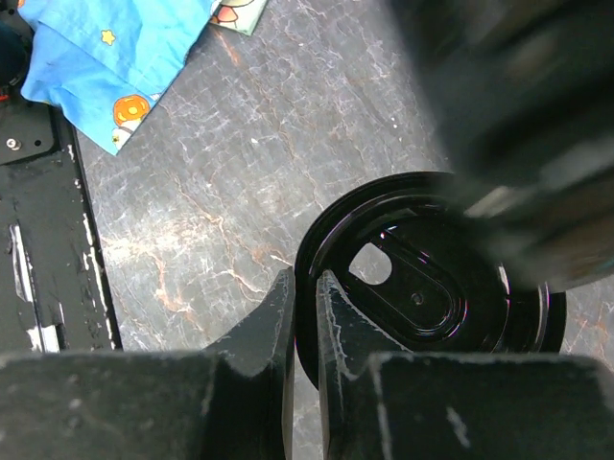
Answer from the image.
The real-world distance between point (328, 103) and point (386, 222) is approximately 0.276m.
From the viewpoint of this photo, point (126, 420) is 0.031m away.
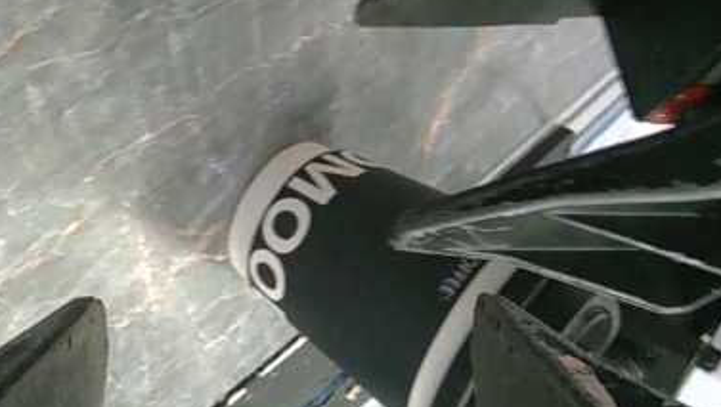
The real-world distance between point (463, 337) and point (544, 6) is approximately 0.100m.
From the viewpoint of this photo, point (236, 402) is 0.378m away.
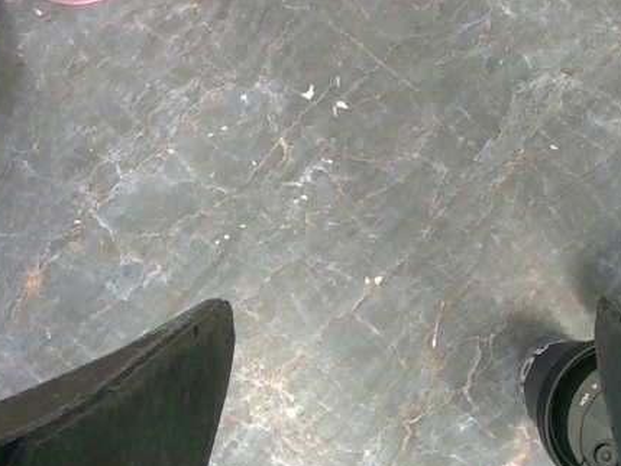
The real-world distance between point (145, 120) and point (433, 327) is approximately 0.252m.
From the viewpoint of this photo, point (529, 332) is 0.435m away.
